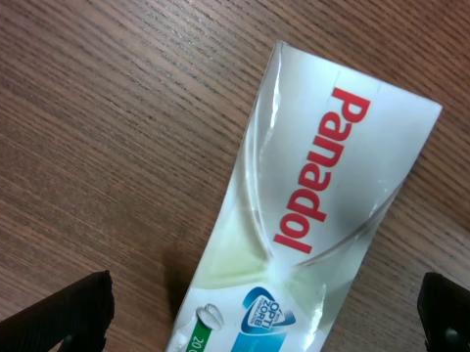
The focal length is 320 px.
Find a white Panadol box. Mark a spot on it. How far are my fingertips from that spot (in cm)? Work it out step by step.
Where the fingertips would meet: at (265, 289), depth: about 9.5 cm
White Panadol box: at (340, 126), depth: about 8.9 cm
Forward = object depth - fingertip depth = 8.9 - 9.5 = -0.6 cm
Right of the fingertips: about 2.1 cm
Down from the fingertips: about -4.8 cm
Total distance = sqrt(forward^2 + right^2 + down^2) = sqrt((-0.6)^2 + 2.1^2 + (-4.8)^2) = 5.3 cm
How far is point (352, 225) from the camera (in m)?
0.092
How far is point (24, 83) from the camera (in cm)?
11.8
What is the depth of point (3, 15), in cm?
11.5
